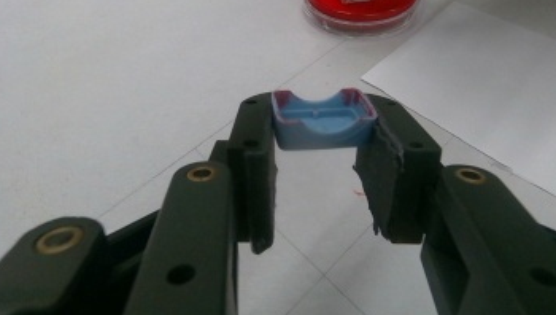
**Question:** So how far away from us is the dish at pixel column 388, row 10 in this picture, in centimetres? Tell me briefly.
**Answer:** Approximately 21.2 centimeters.

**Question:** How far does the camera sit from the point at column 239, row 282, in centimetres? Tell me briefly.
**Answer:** About 14.0 centimeters from the camera.

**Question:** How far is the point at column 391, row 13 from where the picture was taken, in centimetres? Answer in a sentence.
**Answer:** I'd say 21.0 centimeters.

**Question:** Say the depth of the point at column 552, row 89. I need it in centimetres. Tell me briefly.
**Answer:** About 18.1 centimeters from the camera.

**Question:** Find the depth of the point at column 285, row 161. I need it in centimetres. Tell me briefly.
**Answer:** 17.2 centimeters or so.

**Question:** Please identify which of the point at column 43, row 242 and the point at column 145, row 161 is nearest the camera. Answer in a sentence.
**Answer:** I'd say the point at column 43, row 242.

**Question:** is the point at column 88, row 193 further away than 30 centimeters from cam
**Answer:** Nope

